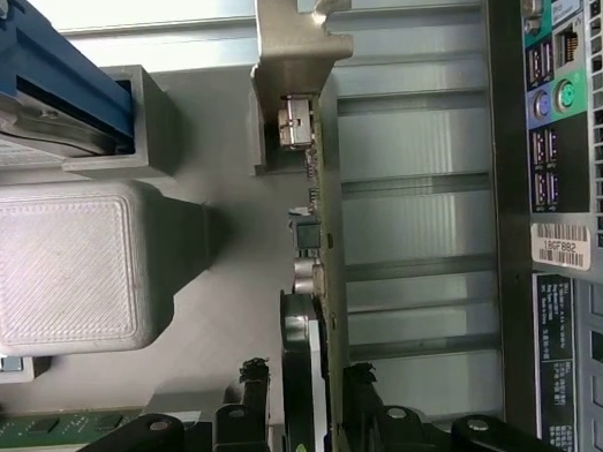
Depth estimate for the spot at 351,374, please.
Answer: 14.4cm
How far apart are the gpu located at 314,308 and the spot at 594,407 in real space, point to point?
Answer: 14.8cm
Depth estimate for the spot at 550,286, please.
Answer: 20.9cm
